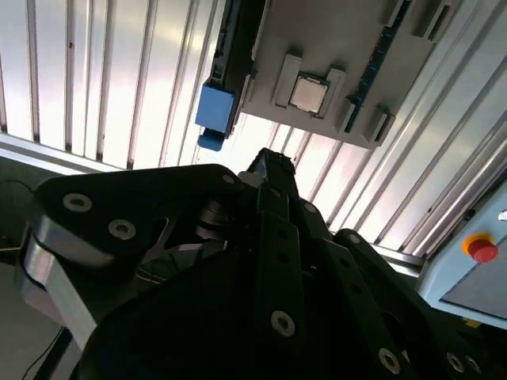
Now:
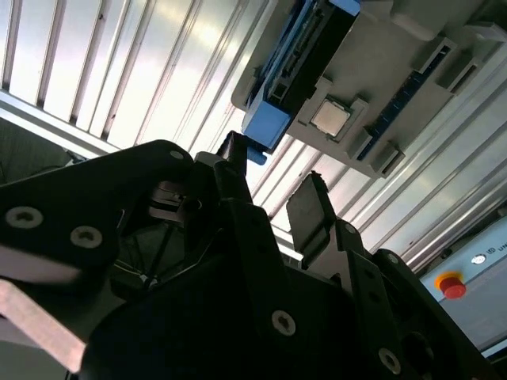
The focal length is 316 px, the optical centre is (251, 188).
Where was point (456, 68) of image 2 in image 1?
[429, 13]
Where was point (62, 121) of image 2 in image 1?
[59, 151]
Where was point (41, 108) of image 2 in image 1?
[38, 142]
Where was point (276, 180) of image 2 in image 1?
hidden
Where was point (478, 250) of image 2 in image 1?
[503, 205]
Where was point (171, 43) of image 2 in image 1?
[138, 55]
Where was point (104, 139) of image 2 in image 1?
[100, 160]
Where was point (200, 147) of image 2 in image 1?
[189, 151]
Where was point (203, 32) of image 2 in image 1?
[165, 38]
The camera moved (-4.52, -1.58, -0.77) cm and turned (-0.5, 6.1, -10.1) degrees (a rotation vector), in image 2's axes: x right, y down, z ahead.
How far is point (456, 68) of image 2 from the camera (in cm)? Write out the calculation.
Same point in image 1: (429, 13)
Lens distortion: small
With the camera's turn undone = (429, 13) rotated by (0.5, -6.1, 10.1) degrees = (414, 49)
Parallax in x = 414 − 456 = -42 px
Pixels from centre = 414 − 251 = 163 px
Depth = (focal length × move right − pixels from centre × move ahead) / parallax = (316 × (-4.52) − 163 × (-0.77)) / (-42) = (-1428.32 − (-125.51)) / (-42) = -1302.81 / (-42) = 31.0 cm
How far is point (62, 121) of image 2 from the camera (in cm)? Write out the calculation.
Same point in image 1: (59, 151)
Lens distortion: small
With the camera's turn undone = (59, 151) rotated by (0.5, -6.1, 10.1) degrees = (20, 107)
Parallax in x = 20 − 62 = -42 px
Pixels from centre = 20 − 251 = -231 px
Depth = (focal length × move right − pixels from centre × move ahead) / parallax = (316 × (-4.52) − (-231) × (-0.77)) / (-42) = (-1428.32 − 177.87) / (-42) = -1606.19 / (-42) = 38.2 cm
